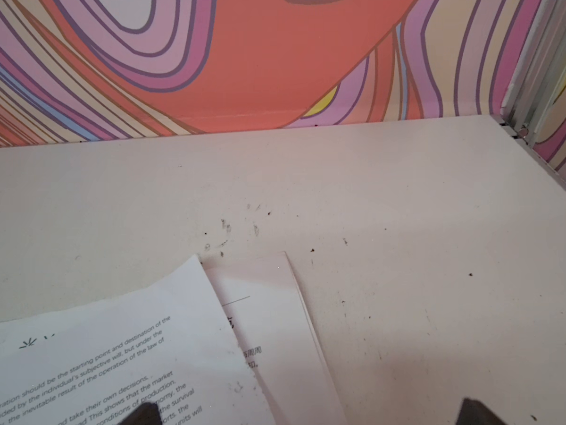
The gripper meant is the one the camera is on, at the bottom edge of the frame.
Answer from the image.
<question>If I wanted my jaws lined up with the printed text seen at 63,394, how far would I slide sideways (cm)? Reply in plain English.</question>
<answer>The left-right offset of the printed text seen at 63,394 with respect to the end effector is 13.4 cm left.</answer>
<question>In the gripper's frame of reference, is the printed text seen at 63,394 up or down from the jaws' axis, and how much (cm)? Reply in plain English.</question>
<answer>In the gripper's frame, the vertical correction needed to align with the printed text seen at 63,394 is 6.6 cm down.</answer>
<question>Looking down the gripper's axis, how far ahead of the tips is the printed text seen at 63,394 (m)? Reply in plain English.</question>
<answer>In the gripper's forward direction, the gap from the tips to the printed text seen at 63,394 measures 0.062 m.</answer>
